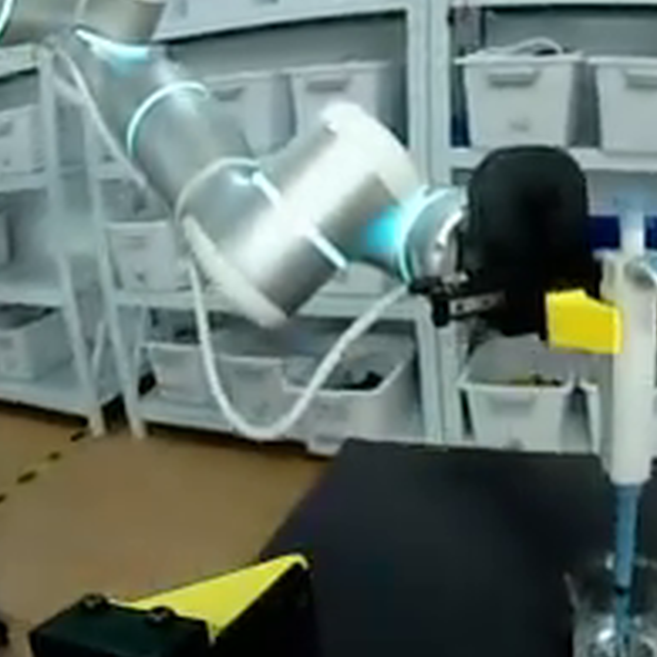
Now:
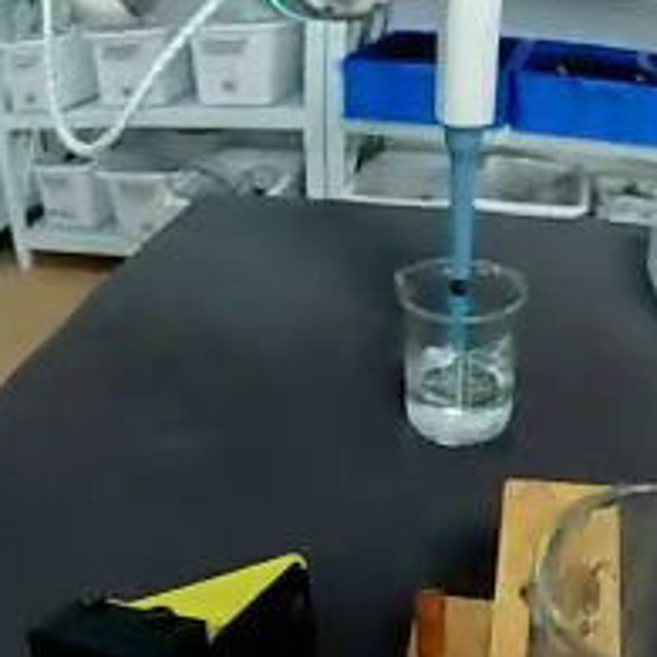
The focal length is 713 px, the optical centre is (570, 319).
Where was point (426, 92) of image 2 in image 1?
hidden
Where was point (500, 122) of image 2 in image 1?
hidden
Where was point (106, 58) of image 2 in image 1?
hidden
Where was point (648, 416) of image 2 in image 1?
out of view
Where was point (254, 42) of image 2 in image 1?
hidden
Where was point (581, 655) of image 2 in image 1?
out of view
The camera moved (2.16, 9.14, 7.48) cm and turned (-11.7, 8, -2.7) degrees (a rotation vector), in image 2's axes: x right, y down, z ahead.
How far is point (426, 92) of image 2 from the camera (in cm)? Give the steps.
Match in image 1: hidden, so can't triangulate
Depth ≈ 162.6 cm
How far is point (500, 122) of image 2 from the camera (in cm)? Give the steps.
Match in image 1: hidden, so can't triangulate
Depth ≈ 169.3 cm
